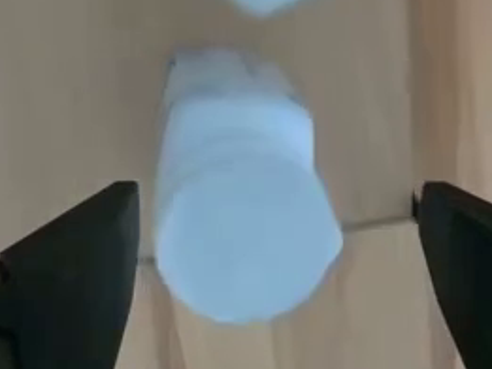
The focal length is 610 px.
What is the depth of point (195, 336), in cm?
28.6
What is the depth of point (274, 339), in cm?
29.2
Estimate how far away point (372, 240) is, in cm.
28.3
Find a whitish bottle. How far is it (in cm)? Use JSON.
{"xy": [244, 200], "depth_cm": 11.8}
